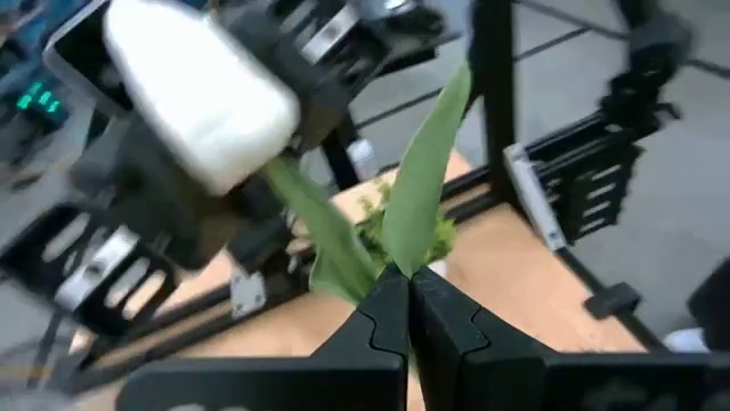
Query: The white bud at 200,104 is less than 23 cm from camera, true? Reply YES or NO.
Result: YES
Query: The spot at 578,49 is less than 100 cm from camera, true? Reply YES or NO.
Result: NO
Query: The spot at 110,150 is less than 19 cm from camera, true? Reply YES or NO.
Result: YES
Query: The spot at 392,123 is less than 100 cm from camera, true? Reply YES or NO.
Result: NO
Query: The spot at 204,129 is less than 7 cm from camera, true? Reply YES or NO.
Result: NO
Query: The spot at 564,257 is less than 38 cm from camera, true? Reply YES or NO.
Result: NO
